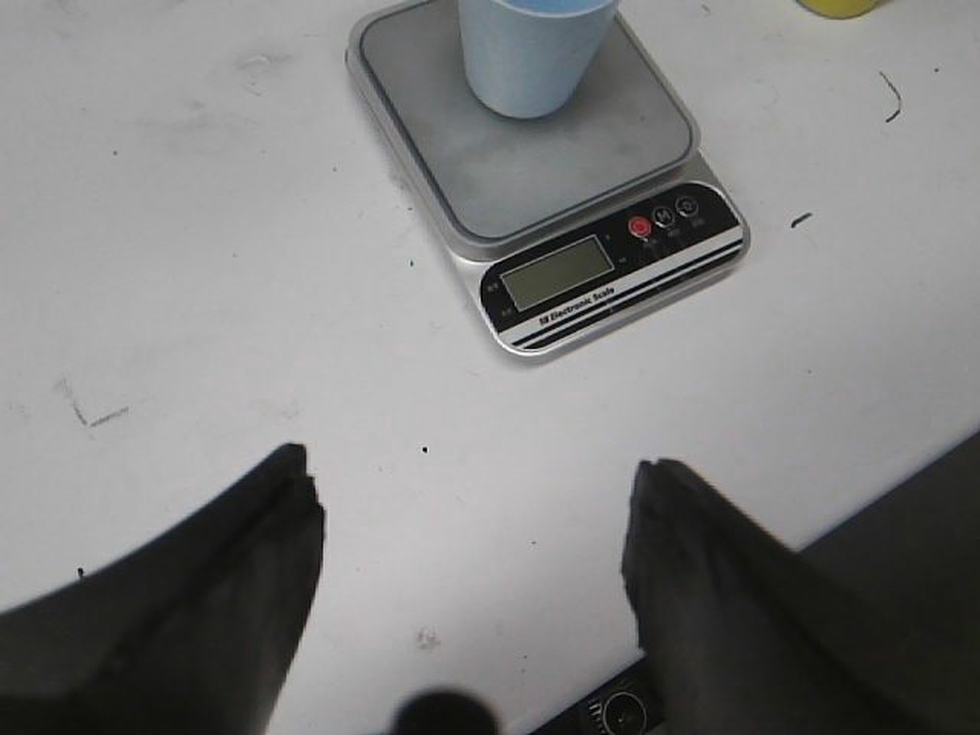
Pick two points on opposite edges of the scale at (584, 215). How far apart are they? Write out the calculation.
Physical span ≈ 14.3 cm
Edge pixels: (425, 209), (664, 81)
Span in pixels = sqrt((664 - 425)^2 + (209 - 81)^2) = 271 px
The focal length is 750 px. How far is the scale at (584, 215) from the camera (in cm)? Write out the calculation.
Distance = focal length * physical span / span in pixels = 750 * 14.3 / 271 = 39.6 cm
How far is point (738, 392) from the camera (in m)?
0.374
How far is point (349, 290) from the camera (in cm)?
37.5
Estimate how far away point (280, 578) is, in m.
0.101
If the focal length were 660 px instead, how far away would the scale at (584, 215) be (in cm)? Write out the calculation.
Distance = focal length * physical span / span in pixels = 660 * 14.3 / 271 = 34.8 cm
